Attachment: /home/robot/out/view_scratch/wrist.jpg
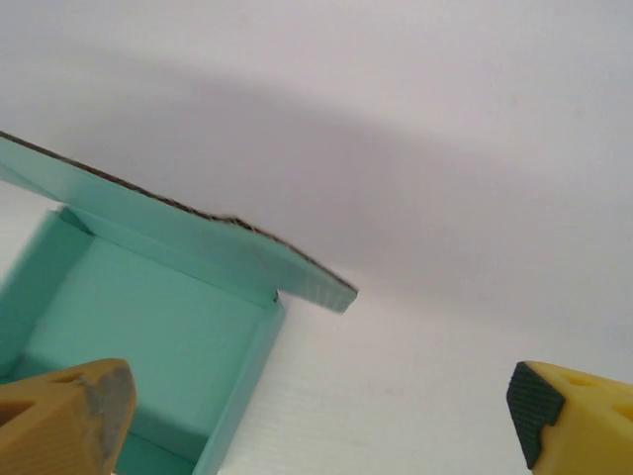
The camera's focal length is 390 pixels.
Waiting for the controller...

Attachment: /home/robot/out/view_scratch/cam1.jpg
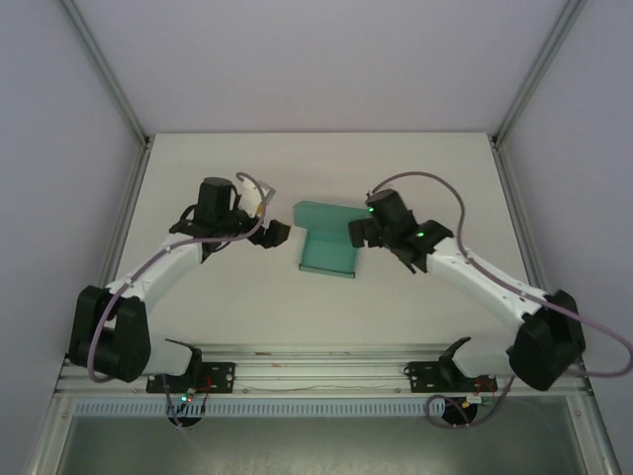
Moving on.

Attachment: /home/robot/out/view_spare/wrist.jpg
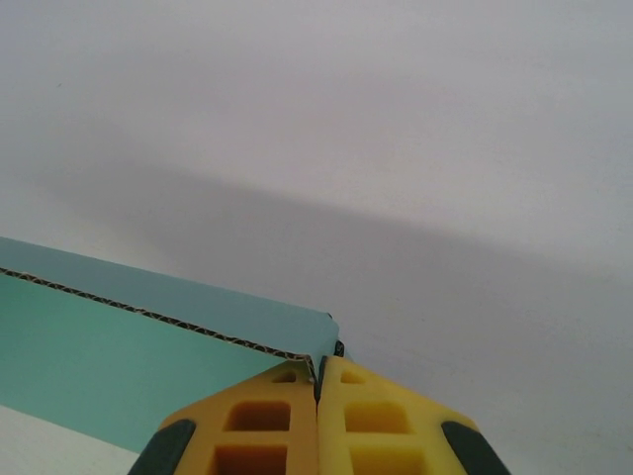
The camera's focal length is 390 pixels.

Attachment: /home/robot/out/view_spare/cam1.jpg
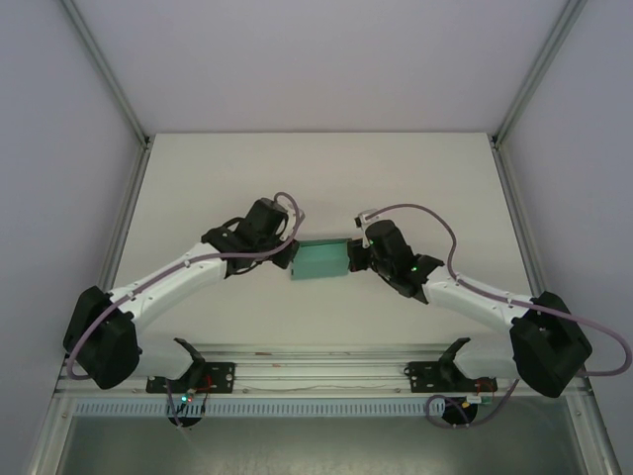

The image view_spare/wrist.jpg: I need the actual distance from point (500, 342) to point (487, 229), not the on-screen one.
~62mm
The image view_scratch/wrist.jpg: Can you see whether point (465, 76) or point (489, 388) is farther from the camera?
point (465, 76)
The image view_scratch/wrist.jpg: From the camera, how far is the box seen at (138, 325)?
~249mm
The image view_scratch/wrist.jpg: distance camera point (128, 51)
~311mm
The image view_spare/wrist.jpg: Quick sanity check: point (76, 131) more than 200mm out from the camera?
yes
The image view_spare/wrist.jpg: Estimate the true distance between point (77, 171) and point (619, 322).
~389mm
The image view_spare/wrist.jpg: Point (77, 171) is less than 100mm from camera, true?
no
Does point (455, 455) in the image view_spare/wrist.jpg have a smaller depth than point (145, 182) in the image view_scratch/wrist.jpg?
yes
